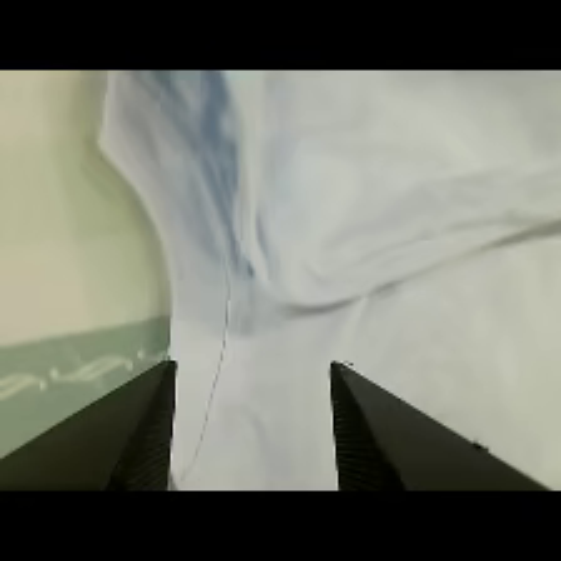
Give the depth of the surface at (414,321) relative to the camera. Approximately 11.6 inches
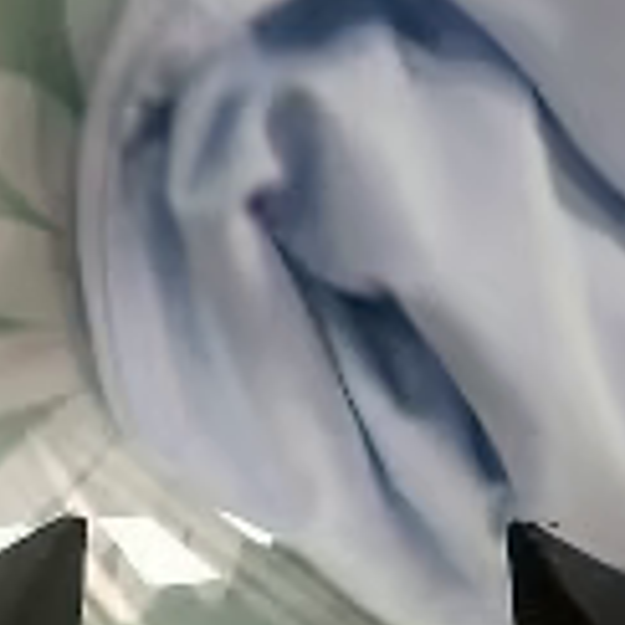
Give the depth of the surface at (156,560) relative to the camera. Approximately 9.0 inches
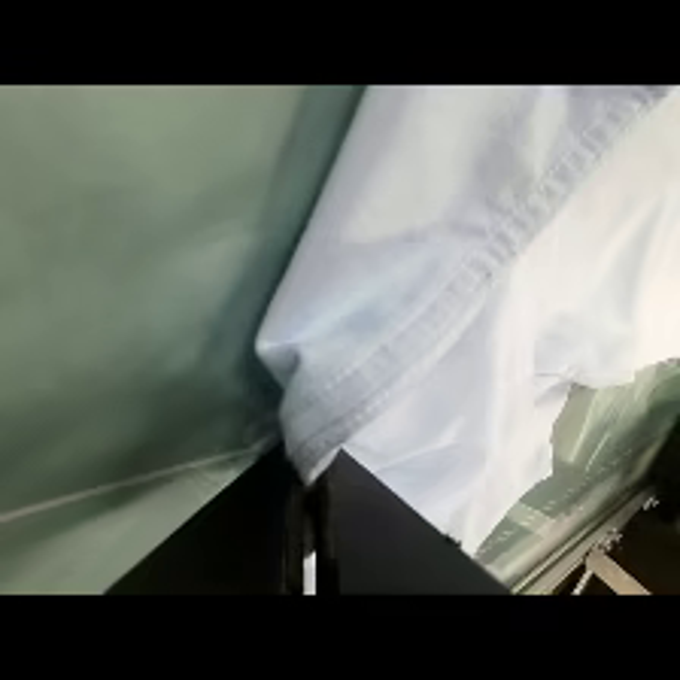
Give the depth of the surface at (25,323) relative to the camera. Approximately 4.1 inches
